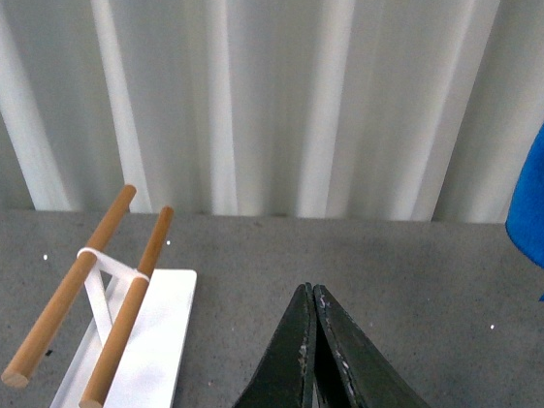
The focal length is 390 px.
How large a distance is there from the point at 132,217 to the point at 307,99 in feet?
1.130

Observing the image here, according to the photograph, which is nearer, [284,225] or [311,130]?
[311,130]

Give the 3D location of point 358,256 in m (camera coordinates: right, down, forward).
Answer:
(0.128, 0.078, 0.574)

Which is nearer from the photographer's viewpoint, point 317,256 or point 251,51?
point 251,51

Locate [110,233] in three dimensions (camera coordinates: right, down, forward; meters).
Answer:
(-0.151, 0.027, 0.359)

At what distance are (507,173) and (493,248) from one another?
12.2 centimetres

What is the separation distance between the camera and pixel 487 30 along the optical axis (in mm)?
511

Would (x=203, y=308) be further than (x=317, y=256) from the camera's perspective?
No

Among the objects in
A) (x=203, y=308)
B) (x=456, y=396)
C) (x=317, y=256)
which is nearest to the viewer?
(x=456, y=396)

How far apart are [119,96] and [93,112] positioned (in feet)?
0.294

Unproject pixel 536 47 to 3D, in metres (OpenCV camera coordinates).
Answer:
(0.360, -0.212, 0.532)

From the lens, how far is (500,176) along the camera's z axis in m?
0.626

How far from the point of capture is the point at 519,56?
548 millimetres

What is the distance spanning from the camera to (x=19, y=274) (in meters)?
0.508

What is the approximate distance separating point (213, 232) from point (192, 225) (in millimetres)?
42

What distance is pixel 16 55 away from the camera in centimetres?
51.3

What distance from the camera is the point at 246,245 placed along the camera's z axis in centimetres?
58.6

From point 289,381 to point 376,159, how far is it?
2.008ft

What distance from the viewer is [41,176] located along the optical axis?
0.615 m

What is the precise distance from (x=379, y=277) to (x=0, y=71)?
0.584 m

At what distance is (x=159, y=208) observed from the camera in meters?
0.661

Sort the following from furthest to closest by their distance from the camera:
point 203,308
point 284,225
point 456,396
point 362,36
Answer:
point 284,225 → point 362,36 → point 203,308 → point 456,396

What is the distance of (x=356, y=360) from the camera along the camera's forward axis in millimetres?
70
